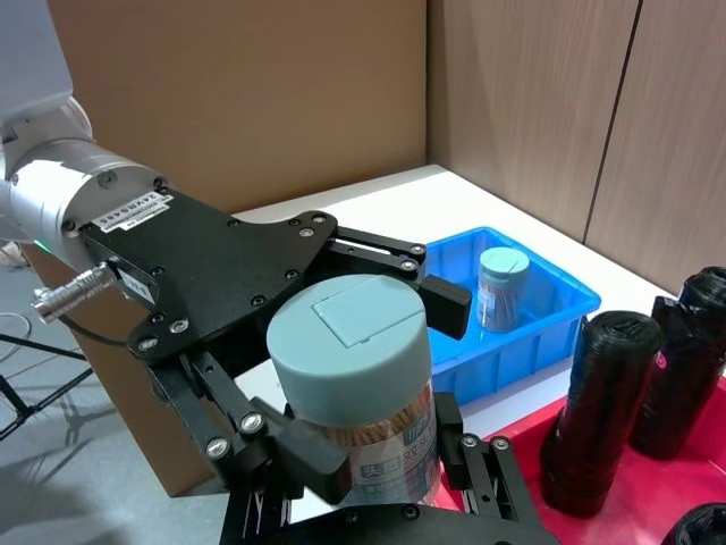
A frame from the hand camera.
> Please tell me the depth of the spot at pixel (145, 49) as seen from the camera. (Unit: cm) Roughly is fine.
60 cm
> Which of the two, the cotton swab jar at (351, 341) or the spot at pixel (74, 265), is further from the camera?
The spot at pixel (74, 265)
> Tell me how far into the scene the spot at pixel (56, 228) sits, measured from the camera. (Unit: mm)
180 mm
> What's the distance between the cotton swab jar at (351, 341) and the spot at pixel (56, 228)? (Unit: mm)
138 mm
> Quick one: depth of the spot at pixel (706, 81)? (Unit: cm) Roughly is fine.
43 cm
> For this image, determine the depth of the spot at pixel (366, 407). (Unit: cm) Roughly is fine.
12 cm
